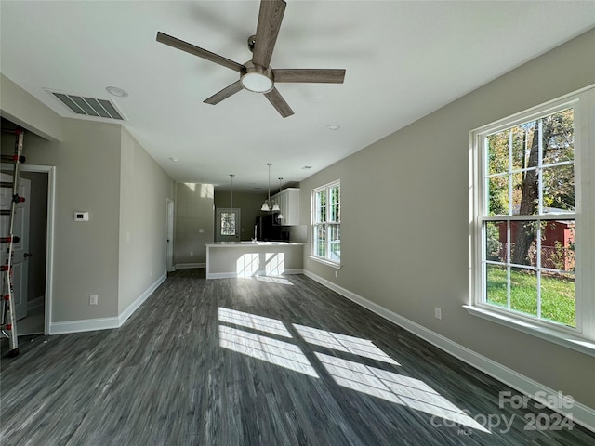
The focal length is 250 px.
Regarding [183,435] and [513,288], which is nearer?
[183,435]

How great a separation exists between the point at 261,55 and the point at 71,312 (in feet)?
12.1

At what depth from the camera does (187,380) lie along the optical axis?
214 cm

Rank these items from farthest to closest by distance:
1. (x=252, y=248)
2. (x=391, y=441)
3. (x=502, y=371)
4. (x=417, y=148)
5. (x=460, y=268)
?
1. (x=252, y=248)
2. (x=417, y=148)
3. (x=460, y=268)
4. (x=502, y=371)
5. (x=391, y=441)

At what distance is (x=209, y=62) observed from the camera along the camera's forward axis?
6.68ft

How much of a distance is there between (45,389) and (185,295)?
277 centimetres

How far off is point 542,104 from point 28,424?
440 centimetres

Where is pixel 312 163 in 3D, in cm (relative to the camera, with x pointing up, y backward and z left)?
(127, -523, -32)

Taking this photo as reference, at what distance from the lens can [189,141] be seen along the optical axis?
391 cm

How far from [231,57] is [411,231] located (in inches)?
108

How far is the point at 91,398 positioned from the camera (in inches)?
75.8

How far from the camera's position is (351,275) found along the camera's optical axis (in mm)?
4570

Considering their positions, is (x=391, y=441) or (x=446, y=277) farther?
(x=446, y=277)

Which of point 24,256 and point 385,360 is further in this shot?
point 24,256

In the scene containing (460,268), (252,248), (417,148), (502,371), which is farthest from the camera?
(252,248)

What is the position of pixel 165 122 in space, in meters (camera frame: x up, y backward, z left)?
(1.29, -3.17, 1.70)

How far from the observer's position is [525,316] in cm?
206

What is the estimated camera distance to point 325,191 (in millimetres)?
5824

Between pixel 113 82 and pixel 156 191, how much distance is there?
10.8ft

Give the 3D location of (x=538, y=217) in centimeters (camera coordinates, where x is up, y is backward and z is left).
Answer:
(4, -201, -195)

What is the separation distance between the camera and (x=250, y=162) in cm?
514

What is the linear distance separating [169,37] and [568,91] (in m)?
2.73

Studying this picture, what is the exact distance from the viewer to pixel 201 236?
794 centimetres
